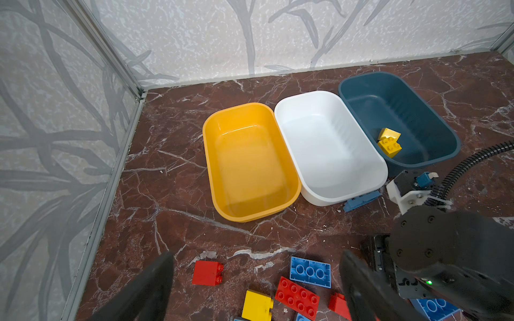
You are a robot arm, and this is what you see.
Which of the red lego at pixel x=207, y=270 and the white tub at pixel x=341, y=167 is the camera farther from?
The white tub
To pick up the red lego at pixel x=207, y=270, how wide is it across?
4.4 cm
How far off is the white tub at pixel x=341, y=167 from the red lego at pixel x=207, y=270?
32.7 cm
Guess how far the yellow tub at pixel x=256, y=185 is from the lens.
39.1 cm
